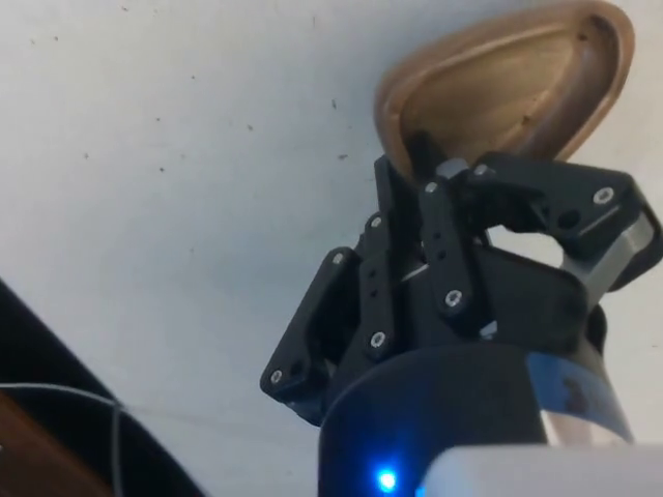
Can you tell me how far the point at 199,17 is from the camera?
0.964 ft

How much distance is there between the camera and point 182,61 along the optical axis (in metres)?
0.313

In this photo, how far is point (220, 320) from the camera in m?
0.474

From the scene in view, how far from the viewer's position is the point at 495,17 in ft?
0.895

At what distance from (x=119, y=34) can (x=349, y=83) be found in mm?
113

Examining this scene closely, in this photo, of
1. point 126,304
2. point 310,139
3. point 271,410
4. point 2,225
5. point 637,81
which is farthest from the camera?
point 271,410

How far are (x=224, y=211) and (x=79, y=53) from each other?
0.385 feet

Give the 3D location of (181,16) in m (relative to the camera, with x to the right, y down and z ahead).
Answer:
(-0.070, -0.113, 0.295)

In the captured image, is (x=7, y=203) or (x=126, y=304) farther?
(x=126, y=304)

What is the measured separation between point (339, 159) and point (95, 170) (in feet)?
0.486

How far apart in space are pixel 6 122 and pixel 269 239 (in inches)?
6.42

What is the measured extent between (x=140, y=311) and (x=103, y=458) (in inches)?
16.28

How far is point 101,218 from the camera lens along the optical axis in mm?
408

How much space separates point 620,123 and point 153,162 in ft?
0.813

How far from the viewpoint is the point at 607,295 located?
391 millimetres

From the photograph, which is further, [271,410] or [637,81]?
[271,410]

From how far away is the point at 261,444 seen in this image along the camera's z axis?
0.622 meters

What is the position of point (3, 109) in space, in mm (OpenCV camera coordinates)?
(-183, -83, 352)

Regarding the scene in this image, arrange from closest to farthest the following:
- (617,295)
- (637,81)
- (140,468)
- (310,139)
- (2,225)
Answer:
(637,81)
(310,139)
(617,295)
(2,225)
(140,468)

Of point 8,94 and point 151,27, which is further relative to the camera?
point 8,94

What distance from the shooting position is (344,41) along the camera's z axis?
292 mm

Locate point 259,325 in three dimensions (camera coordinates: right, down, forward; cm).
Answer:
(-5.5, 5.0, 47.2)

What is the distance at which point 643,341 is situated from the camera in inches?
16.40
